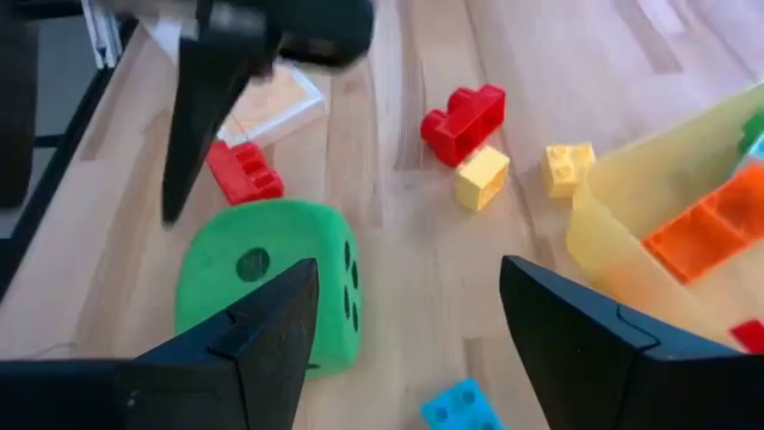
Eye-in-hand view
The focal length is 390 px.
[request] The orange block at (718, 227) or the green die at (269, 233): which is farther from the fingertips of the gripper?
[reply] The orange block.
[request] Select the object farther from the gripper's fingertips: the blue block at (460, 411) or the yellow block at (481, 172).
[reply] The yellow block.
